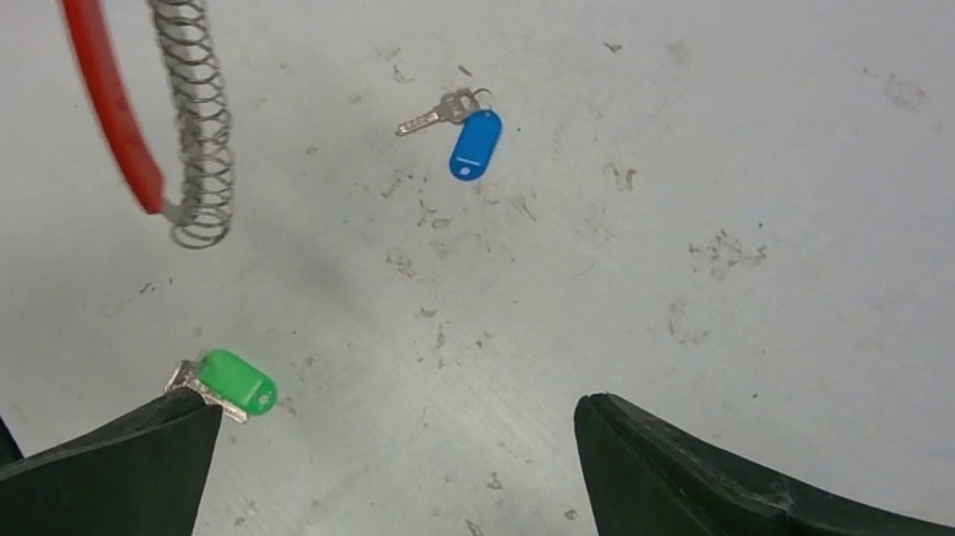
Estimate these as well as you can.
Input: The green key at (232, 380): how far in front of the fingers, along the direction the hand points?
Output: 4.4 inches.
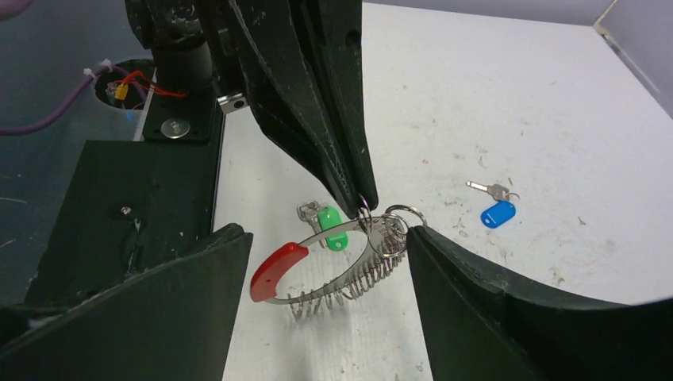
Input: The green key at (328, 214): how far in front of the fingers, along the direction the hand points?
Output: 4.9 inches.
